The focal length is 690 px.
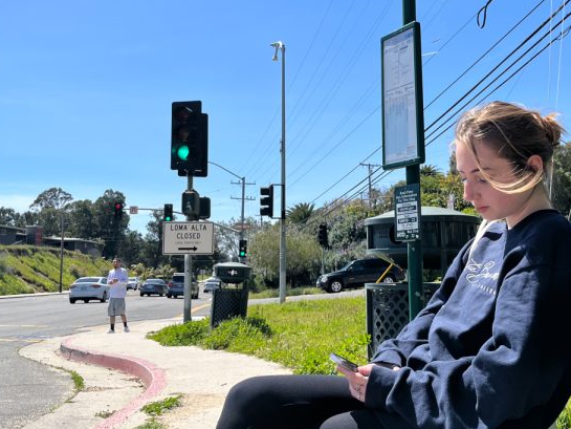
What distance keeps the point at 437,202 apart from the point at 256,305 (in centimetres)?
2959

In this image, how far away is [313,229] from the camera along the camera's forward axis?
59.0 meters

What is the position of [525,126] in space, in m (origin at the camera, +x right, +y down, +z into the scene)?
(0.71, -0.26, 1.97)

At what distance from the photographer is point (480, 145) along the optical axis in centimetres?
201

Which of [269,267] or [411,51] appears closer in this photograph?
[411,51]

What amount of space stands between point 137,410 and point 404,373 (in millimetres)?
4639

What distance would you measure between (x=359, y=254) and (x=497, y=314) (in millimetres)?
48433

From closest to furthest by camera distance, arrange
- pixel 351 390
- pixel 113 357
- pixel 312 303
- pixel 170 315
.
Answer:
1. pixel 351 390
2. pixel 113 357
3. pixel 312 303
4. pixel 170 315

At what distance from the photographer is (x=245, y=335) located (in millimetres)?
10712

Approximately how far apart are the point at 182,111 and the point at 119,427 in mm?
7455

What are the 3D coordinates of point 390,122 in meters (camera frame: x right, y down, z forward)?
(0.81, -0.72, 5.25)

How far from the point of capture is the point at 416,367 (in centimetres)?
198

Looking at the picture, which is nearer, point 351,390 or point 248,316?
point 351,390

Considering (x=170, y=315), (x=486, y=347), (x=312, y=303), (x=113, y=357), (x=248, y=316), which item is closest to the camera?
(x=486, y=347)

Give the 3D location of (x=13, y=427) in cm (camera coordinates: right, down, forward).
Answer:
(-232, 181, 625)

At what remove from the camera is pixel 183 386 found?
23.3 feet

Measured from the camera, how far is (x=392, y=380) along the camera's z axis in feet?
6.09

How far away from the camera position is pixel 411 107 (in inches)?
197

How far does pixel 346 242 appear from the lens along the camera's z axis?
55851 mm

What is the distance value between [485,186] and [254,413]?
0.94 metres

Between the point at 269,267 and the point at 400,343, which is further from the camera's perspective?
the point at 269,267

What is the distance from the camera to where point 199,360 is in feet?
29.7

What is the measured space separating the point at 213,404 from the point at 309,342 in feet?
10.8
